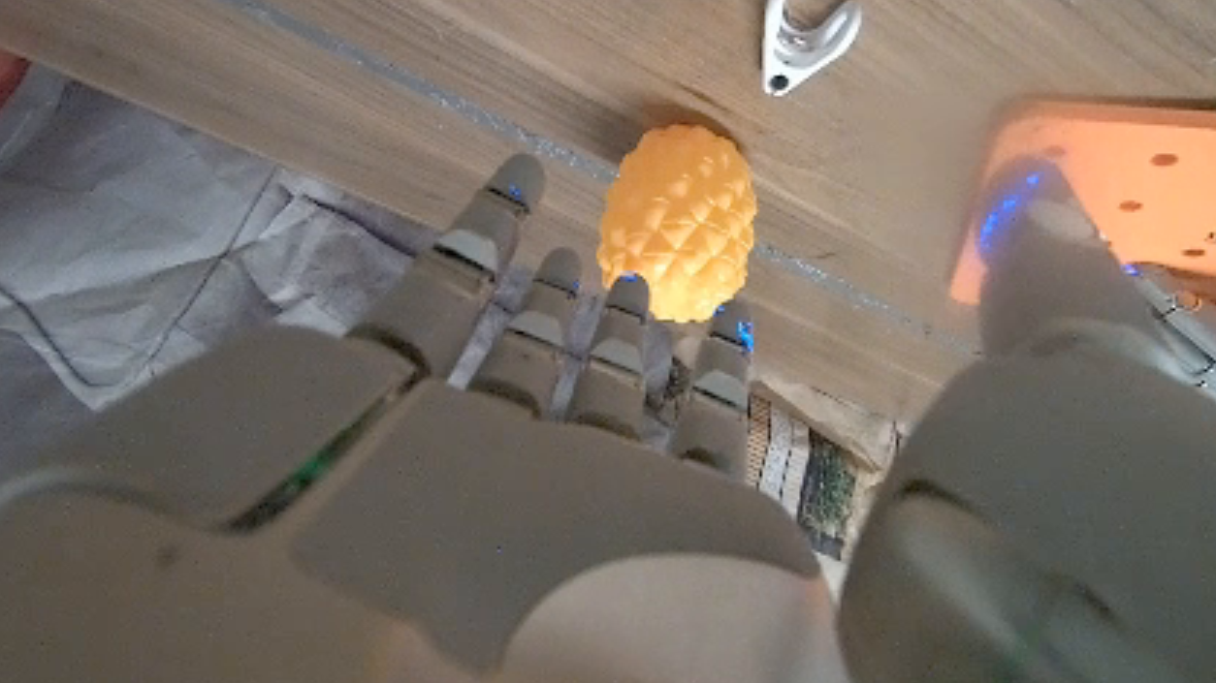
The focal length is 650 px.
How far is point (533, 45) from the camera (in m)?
0.325
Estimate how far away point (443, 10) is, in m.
0.318
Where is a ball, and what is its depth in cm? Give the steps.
Location: (679, 222)
Opposite edges: (604, 212), (751, 233)
Size in pixels = √((751 − 604)² + (233 − 212)²) = 148 px
True size ≈ 7.6 cm
Distance = focal length × true size / size in pixels = 650 × 7.6 / 148 = 33.4 cm
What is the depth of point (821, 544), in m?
0.753
